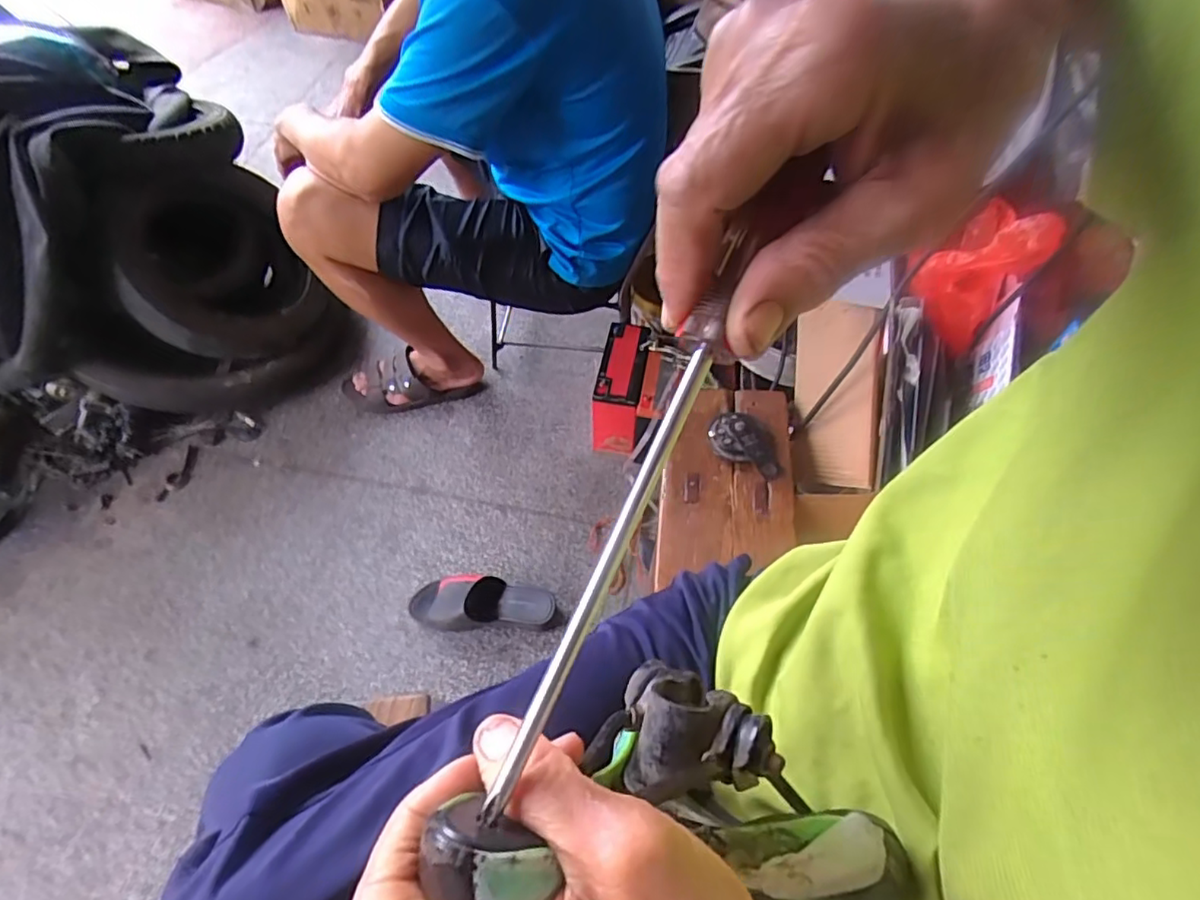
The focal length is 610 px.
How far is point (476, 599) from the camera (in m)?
0.940
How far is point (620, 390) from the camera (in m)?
1.118
